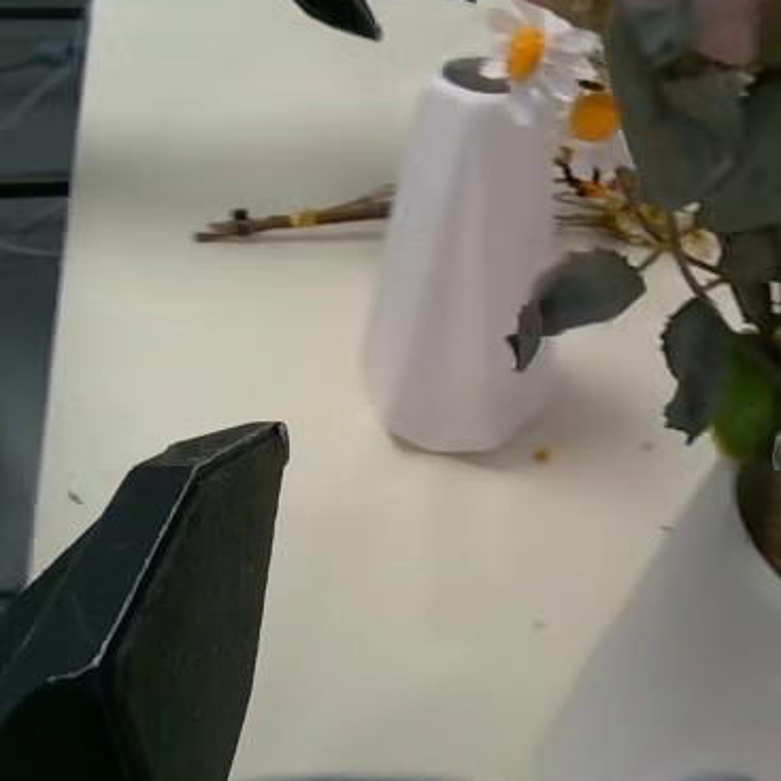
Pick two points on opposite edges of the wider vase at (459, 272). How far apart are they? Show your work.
True span ≈ 14.7 cm
Edges: (454, 452), (467, 61)
Apparent span = √((467 - 454)² + (452 - 61)²) = 391 px
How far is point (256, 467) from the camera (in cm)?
9.1
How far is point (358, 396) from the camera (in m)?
0.376
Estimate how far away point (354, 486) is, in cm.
34.0
